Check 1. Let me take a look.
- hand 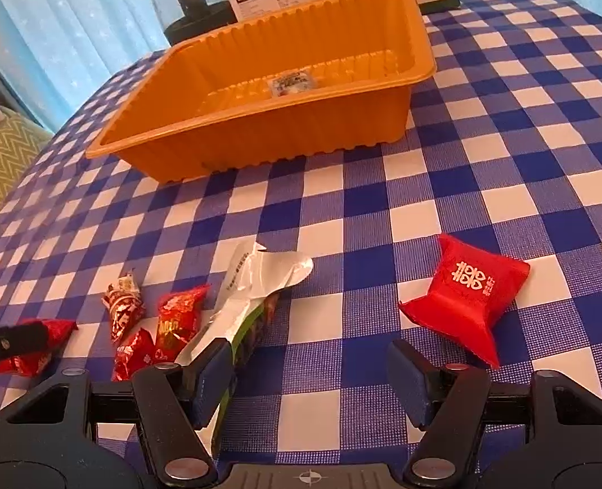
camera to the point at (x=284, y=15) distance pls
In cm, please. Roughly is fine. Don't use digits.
Forty centimetres
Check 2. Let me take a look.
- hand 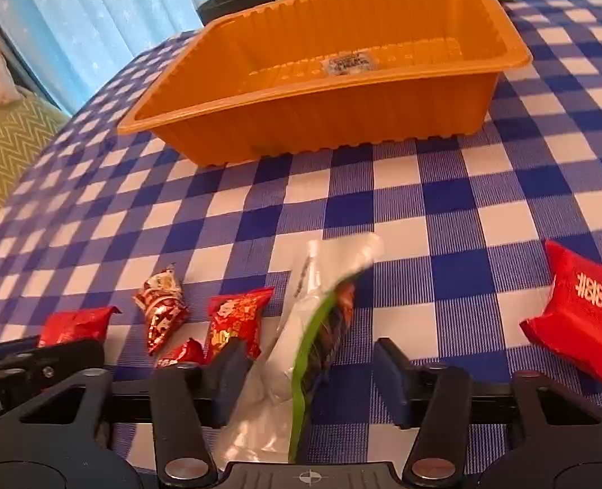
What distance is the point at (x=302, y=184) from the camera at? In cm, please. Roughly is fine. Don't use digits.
Twenty-seven centimetres
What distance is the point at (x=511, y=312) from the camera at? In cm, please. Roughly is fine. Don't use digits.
Seventeen centimetres
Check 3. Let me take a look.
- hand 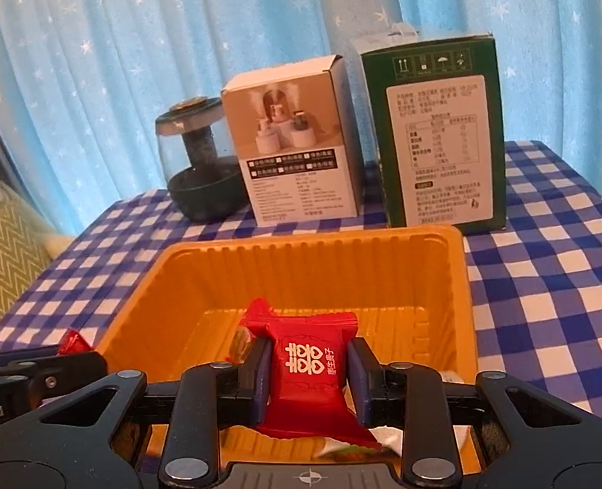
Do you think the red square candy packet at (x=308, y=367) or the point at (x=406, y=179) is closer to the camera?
The red square candy packet at (x=308, y=367)
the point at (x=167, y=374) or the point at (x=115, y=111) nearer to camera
The point at (x=167, y=374)
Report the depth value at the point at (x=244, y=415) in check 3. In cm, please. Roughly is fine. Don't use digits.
Nine centimetres
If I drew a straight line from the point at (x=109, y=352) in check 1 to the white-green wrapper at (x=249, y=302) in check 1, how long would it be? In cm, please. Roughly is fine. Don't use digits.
Eleven centimetres
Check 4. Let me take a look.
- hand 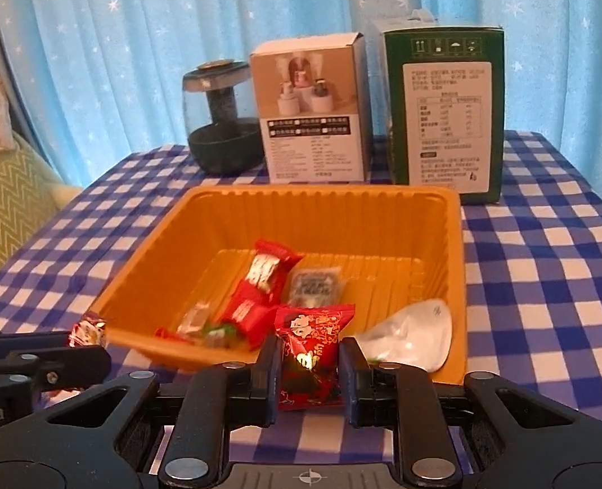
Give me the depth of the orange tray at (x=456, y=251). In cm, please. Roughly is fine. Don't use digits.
Thirty centimetres
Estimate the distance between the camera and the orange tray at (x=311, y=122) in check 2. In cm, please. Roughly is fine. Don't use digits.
Twenty-seven centimetres
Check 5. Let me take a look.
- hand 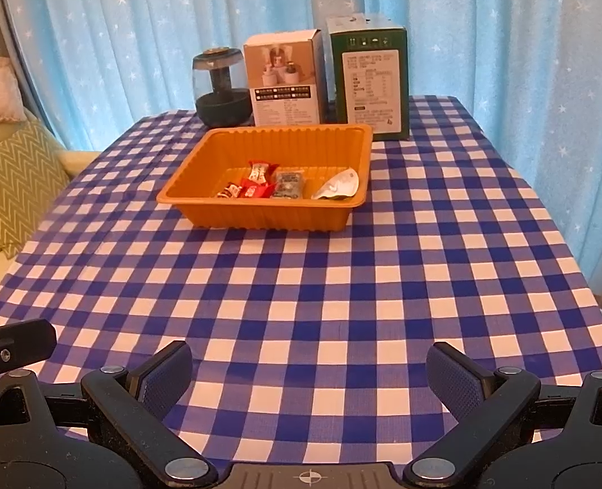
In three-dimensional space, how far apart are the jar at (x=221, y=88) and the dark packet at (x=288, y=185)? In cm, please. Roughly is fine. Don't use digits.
Forty centimetres
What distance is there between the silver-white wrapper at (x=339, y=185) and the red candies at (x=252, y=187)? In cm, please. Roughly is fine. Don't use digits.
Fourteen centimetres
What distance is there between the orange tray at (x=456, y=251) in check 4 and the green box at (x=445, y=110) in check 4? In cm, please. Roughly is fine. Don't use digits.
Nineteen centimetres
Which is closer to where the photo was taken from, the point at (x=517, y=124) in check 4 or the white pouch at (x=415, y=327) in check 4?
The white pouch at (x=415, y=327) in check 4
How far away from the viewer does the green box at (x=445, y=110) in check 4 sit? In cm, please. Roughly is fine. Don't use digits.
Forty-two centimetres
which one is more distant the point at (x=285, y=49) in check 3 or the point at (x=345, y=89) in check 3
The point at (x=285, y=49) in check 3
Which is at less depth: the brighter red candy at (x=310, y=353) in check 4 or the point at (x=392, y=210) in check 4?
The brighter red candy at (x=310, y=353) in check 4
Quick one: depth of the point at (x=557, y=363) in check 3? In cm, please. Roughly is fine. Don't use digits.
Twenty-seven centimetres
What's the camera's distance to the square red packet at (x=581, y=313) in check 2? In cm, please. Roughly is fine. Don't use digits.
Twelve centimetres
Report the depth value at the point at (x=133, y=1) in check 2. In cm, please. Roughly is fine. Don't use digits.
Ninety-three centimetres
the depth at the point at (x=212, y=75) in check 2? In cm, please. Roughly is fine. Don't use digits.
Thirty-eight centimetres
